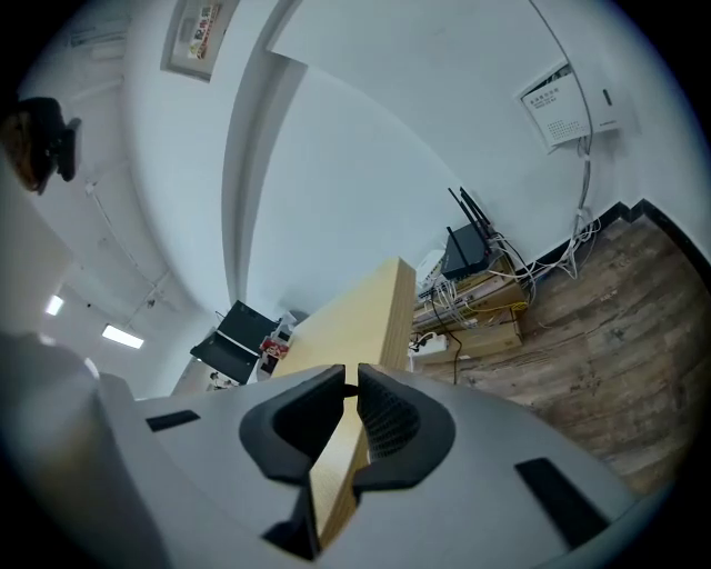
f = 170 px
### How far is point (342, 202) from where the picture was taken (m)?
0.771 m.

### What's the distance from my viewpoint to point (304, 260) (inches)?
45.2 in.

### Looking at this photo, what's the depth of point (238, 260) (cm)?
144.0 cm.

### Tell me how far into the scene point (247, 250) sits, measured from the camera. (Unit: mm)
1284 mm.

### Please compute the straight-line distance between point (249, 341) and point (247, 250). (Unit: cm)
81.1 cm.

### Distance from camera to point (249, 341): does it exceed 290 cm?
No.

